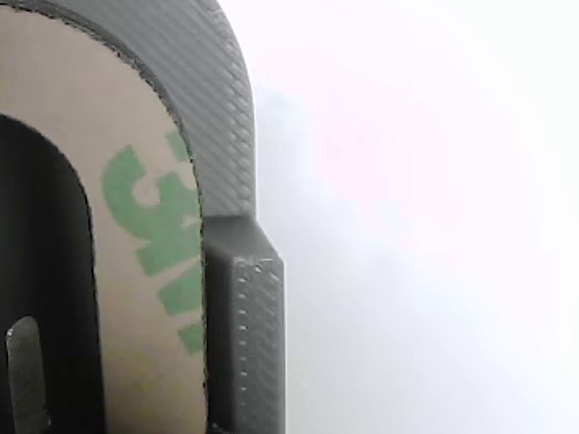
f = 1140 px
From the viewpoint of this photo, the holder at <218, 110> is 5.8 inches away.
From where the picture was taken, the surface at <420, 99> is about 8.1 inches away.
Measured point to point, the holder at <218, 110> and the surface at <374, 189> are 2.6 inches apart.
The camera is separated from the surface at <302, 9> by 7.8 inches.
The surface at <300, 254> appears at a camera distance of 8.2 inches.
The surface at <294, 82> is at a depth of 7.9 inches.
